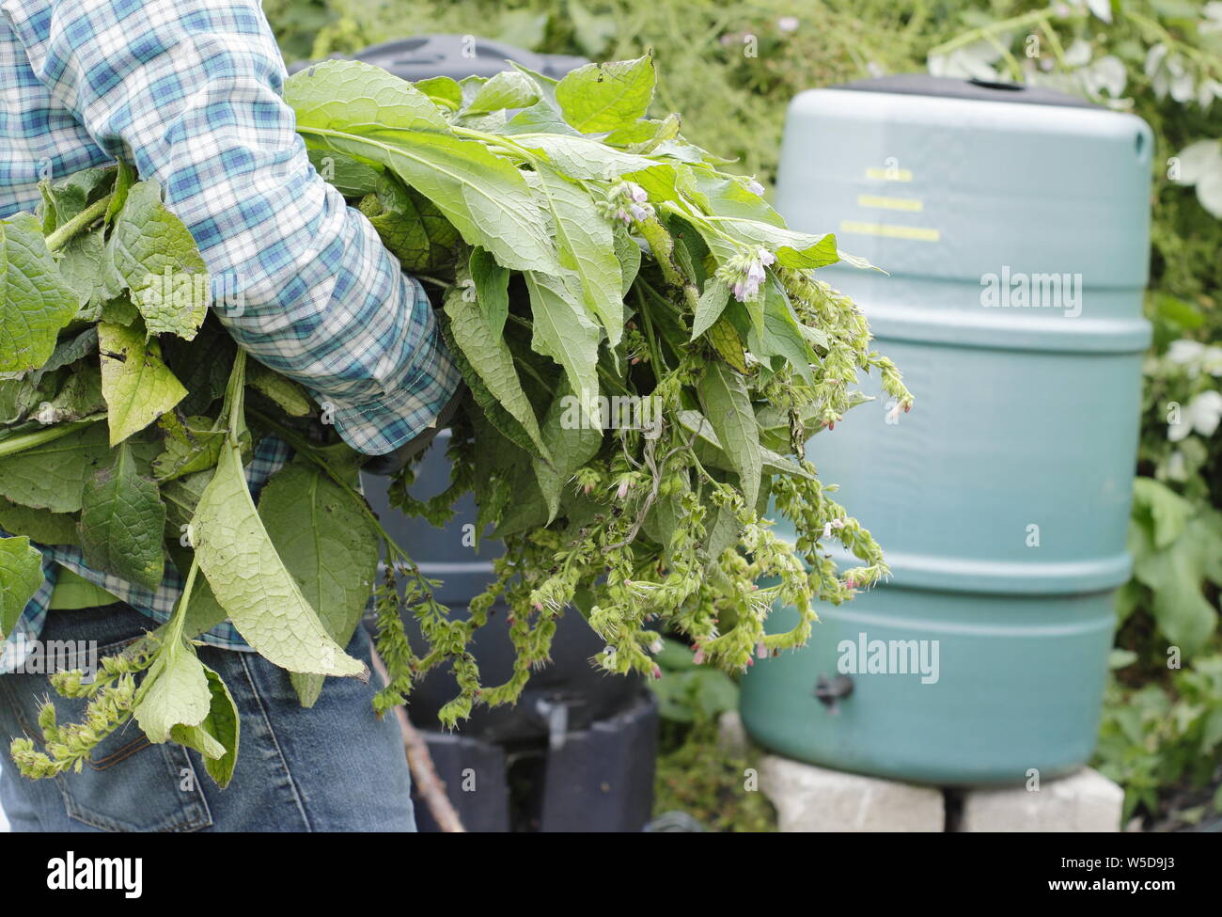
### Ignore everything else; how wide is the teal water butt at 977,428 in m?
Roughly 0.37 m

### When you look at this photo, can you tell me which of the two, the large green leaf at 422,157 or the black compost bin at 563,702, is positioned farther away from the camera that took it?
The black compost bin

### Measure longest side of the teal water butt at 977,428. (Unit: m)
Roughly 0.82 m

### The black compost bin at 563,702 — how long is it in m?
Roughly 0.92 m

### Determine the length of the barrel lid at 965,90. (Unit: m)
Roughly 0.31 m

